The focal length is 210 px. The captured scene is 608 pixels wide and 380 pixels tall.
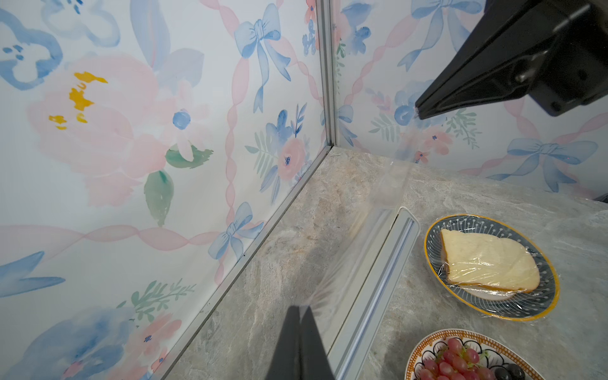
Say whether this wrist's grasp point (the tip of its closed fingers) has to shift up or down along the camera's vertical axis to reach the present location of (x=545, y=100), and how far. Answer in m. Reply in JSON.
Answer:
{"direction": "up", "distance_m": 0.115}

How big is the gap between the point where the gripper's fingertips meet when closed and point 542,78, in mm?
222

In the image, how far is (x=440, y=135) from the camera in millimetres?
628

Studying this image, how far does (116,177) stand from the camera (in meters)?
0.299

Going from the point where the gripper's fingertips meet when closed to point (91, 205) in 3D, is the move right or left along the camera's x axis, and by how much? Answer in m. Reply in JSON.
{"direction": "left", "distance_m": 0.277}

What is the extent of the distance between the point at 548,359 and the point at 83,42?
76.1cm

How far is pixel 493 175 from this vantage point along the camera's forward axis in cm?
61.9

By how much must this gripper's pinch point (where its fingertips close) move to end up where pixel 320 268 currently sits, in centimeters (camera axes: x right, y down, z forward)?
(4.7, 11.1, 39.5)

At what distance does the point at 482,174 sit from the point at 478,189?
10.9 cm

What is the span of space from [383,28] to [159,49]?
1.707 feet

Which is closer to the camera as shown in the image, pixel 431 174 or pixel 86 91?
pixel 86 91

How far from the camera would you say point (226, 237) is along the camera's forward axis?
0.509m

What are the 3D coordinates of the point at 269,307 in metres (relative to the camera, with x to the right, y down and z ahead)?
(-0.063, 0.226, 0.451)

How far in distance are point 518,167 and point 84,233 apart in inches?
36.86

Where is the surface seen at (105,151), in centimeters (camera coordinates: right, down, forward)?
(-25.8, -5.2, 28.2)

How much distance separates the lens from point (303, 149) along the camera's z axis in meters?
0.710

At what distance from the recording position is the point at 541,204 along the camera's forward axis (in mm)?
509

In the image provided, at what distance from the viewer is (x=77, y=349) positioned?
1.003 ft

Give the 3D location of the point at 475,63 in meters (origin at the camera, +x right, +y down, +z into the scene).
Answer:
(0.121, -0.084, 0.146)

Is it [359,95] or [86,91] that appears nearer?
[86,91]

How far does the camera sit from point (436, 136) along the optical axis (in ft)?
2.093

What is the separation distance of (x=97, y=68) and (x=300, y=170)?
1.733 feet

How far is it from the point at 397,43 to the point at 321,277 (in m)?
0.579

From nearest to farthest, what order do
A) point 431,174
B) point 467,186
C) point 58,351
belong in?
point 58,351 < point 467,186 < point 431,174

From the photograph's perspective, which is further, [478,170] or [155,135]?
[478,170]

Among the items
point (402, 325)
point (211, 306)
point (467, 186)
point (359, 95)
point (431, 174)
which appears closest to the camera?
point (402, 325)

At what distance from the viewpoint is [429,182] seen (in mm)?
606
